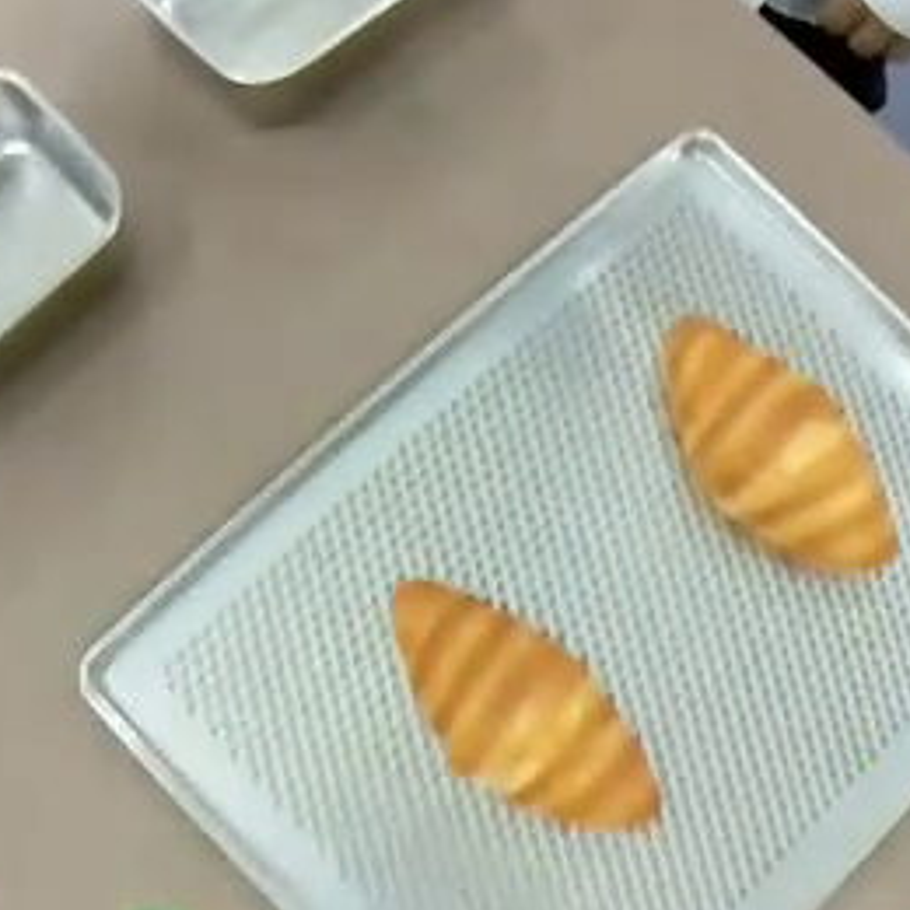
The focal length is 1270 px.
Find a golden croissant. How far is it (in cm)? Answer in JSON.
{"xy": [530, 726], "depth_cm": 51.4}
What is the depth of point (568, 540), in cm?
57.7
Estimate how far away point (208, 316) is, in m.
0.58
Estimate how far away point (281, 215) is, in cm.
59.1
